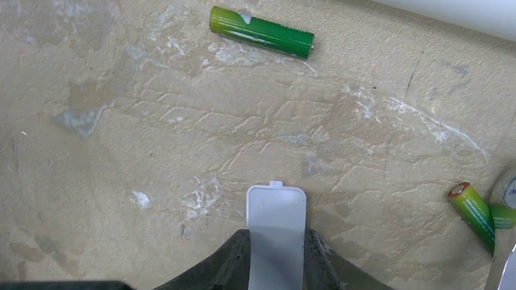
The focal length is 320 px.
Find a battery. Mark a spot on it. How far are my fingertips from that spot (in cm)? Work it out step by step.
Where the fingertips would meet: pixel (277, 239), depth ≈ 14.8 cm
Battery: pixel (269, 35), depth ≈ 12.8 cm
Forward = object depth − fingertip depth = 12.8 − 14.8 = -2.0 cm
Right of the fingertips ≈ -0.3 cm
Down from the fingertips ≈ -8.5 cm
Total distance = √(forward² + right² + down²) = √((-2.0)² + (-0.3)² + (-8.5)²) = 8.7 cm
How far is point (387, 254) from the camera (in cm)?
15.0
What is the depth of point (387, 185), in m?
0.14
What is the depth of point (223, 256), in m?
0.10
